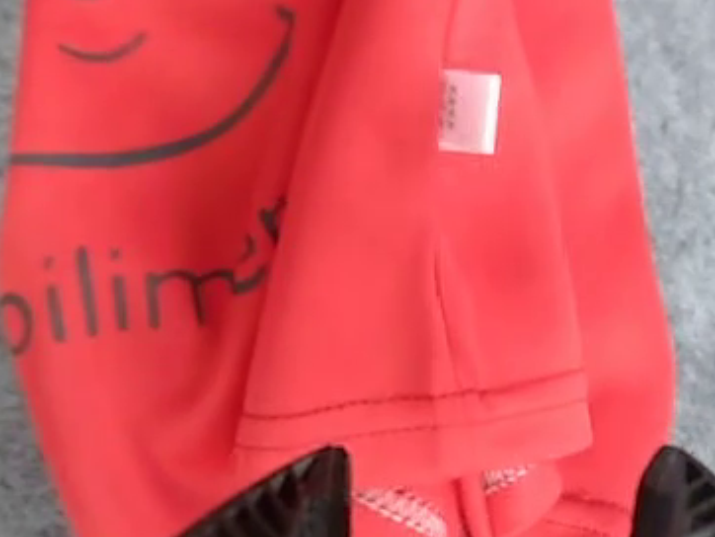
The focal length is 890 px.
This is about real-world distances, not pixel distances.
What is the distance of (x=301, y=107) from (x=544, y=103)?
63 millimetres

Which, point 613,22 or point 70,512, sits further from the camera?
point 613,22

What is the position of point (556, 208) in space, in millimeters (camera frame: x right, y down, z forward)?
(48, -15, 213)

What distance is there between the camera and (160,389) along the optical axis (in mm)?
193

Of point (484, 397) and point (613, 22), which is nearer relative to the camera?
point (484, 397)

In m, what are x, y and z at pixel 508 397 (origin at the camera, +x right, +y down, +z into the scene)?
(0.033, 0.029, 0.195)

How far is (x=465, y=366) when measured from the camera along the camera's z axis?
0.193m

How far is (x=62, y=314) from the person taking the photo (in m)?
0.191

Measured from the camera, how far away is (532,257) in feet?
0.675

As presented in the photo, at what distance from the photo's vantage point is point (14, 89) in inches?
7.92

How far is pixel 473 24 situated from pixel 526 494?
4.36 inches

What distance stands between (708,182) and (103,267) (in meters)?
0.157

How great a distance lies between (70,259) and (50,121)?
30 mm

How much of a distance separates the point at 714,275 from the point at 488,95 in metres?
0.082

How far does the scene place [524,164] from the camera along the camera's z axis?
0.692 feet

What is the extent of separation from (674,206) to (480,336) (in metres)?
0.075

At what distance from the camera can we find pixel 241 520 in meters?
0.109

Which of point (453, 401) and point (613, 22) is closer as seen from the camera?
point (453, 401)

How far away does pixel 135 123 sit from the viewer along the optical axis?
204mm

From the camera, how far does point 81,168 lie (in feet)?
0.651

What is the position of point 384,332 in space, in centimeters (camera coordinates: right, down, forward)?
(0.6, 1.4, 19.1)
